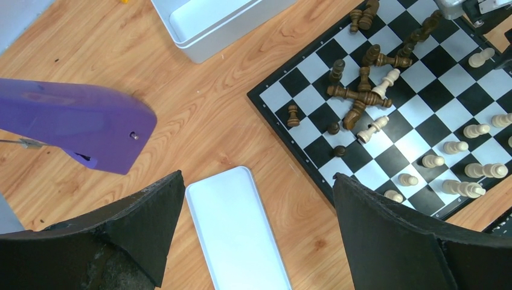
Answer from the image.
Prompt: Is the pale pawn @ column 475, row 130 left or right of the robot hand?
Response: right

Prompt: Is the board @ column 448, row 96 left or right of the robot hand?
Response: right

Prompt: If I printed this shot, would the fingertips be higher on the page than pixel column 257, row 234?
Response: Yes.

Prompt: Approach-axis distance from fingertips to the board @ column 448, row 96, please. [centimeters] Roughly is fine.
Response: It's 17 cm.

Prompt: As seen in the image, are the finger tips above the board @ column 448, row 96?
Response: No.

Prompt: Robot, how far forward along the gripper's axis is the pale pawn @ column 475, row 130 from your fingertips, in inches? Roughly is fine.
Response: Approx. 5 in.

